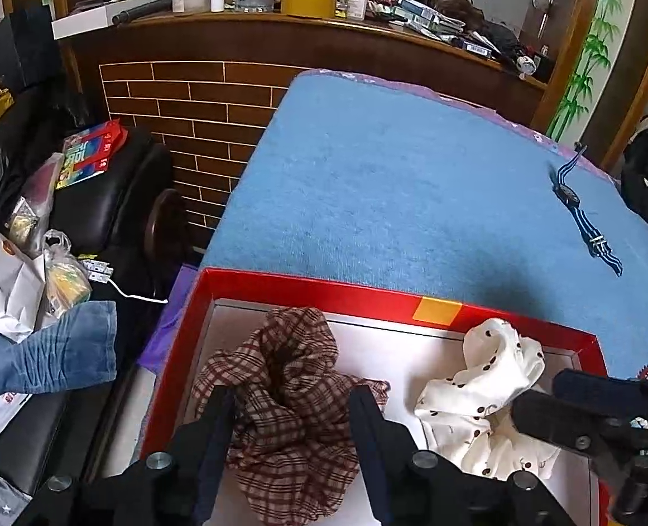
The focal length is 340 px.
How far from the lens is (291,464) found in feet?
0.356

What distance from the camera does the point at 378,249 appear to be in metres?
0.246

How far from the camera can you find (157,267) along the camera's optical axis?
0.809 m

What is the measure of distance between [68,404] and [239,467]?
0.551 meters

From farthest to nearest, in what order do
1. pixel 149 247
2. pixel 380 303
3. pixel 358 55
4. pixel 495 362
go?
pixel 149 247, pixel 358 55, pixel 380 303, pixel 495 362

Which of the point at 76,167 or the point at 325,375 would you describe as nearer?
the point at 325,375

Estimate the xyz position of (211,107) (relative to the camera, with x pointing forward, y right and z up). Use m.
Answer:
(0.716, -0.250, 0.371)

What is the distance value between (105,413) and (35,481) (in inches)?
8.40

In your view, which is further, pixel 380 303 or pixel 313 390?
pixel 380 303

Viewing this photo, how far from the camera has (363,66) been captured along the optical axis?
60.9cm

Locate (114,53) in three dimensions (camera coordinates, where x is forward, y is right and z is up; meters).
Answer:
(0.627, -0.498, 0.552)

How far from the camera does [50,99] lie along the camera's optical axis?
609 mm

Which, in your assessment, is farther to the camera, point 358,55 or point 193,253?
point 193,253

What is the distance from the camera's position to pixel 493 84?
0.601 metres

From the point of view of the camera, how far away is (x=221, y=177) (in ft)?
2.848

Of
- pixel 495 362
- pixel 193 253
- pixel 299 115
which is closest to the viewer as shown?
pixel 495 362

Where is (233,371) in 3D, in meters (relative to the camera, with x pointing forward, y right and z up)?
(0.126, -0.035, -0.042)

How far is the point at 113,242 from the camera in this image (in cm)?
64.4

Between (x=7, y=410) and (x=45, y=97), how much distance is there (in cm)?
74.7

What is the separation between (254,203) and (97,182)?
574mm

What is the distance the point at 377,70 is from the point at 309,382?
2.178 feet

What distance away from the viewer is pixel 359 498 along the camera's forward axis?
125mm

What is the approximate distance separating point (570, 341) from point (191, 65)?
0.812m
